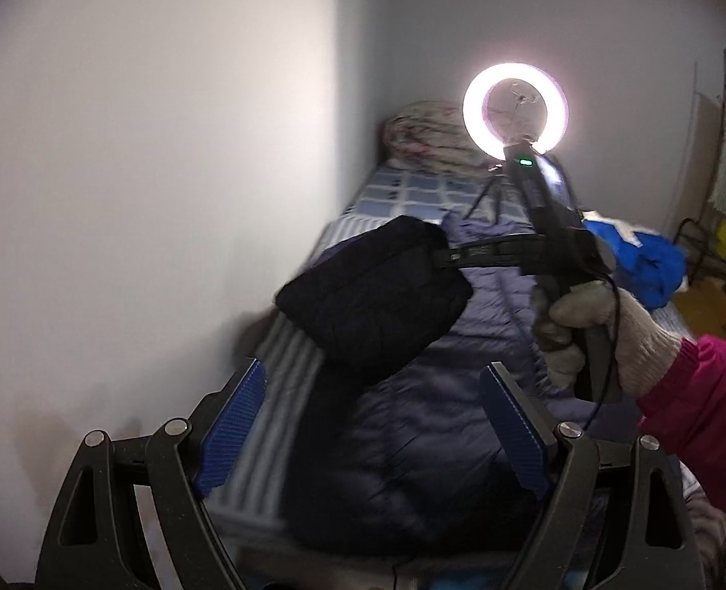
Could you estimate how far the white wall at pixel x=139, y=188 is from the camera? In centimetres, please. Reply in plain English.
I'd estimate 21.0 cm.

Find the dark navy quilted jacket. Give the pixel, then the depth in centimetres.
x=418, y=392, 39.1 cm

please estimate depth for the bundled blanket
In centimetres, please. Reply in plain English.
121.6 cm.

